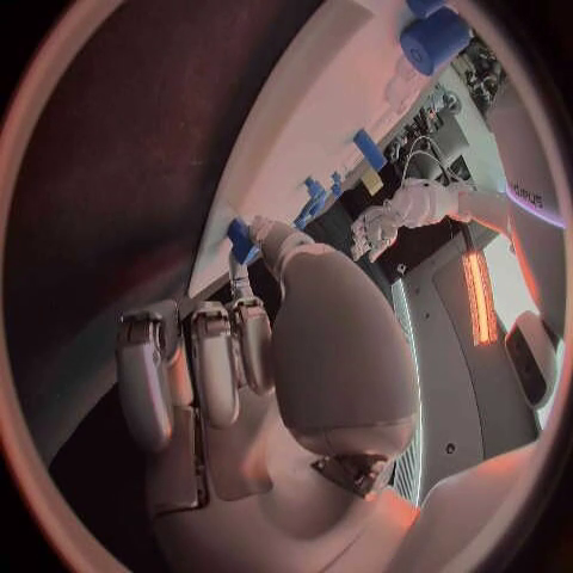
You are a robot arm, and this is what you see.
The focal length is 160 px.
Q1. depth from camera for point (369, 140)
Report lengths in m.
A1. ~0.129 m.

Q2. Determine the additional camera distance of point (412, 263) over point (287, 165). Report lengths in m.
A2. ~2.343 m.

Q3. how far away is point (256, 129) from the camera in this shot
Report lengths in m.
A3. ~0.063 m.

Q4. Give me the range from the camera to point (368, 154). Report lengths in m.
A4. ~0.136 m.

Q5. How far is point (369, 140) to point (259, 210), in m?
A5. ~0.133 m.

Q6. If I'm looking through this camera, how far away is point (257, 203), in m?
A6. ~0.120 m.

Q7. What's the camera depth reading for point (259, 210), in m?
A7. ~0.134 m.

